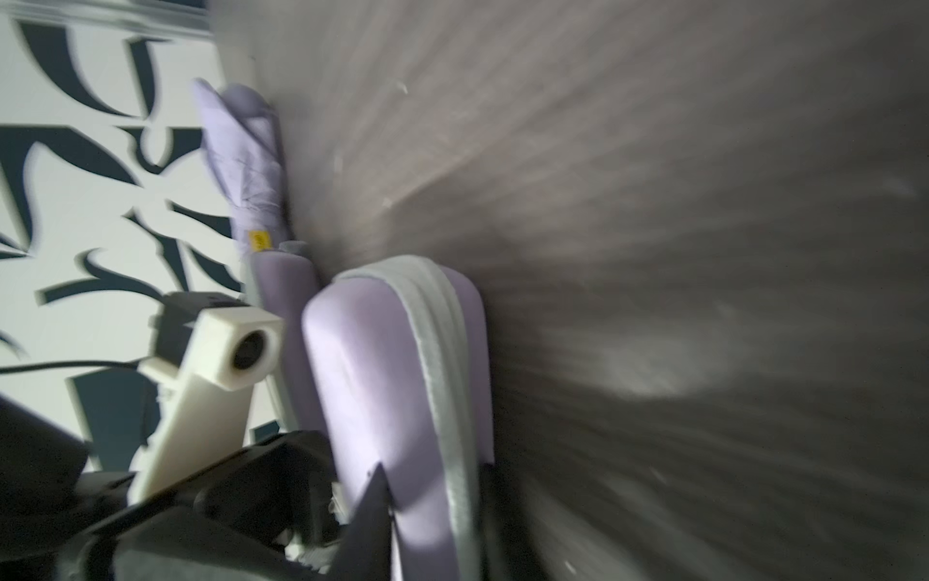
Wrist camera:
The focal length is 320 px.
Vertically, in the gripper's view, how far is the lilac fabric at pixel (363, 352) from the jaws' center line (centimeters)? Tell me briefly.
=> That's 4.2 cm up, gripper frame.
Lateral offset, tool tip to the lilac fabric at pixel (363, 352) (centimeters)? Tell me briefly.
=> Estimate: 2.1 cm to the left.
What's the range from the camera to the lilac fabric at pixel (363, 352) (centimeters)? Tell me briefly.
=> That's 7.7 cm.
